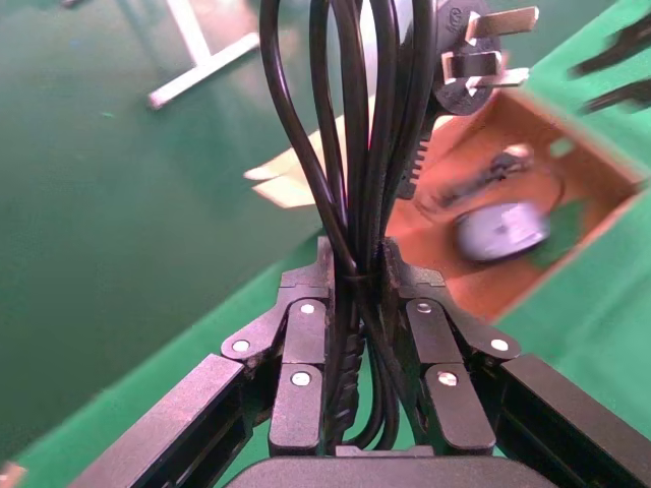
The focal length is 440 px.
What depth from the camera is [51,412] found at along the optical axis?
48.9 centimetres

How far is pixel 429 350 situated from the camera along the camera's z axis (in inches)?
4.00

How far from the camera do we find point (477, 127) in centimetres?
53.5

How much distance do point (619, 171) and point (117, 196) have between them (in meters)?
0.600

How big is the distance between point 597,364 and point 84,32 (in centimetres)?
88.1

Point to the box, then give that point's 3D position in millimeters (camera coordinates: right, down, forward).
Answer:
[610, 178], at (298, -69, 456)

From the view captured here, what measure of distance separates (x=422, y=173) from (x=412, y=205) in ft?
0.147

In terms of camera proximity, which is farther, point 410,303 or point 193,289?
point 193,289

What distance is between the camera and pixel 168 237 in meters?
0.557

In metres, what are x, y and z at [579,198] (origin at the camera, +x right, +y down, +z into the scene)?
(0.282, -0.050, 0.485)

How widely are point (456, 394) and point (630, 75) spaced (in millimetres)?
626

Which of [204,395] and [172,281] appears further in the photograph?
[172,281]

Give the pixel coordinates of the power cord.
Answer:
(357, 153)

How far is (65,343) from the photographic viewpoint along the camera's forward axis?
1.709 ft

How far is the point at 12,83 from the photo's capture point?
2.367ft

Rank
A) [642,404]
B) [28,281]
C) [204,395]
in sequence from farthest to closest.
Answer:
[28,281] > [642,404] > [204,395]

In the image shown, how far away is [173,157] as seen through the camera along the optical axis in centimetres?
61.1

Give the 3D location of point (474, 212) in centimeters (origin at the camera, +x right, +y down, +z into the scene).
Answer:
(15.8, -3.3, 46.7)

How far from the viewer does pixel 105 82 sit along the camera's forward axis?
2.269 feet
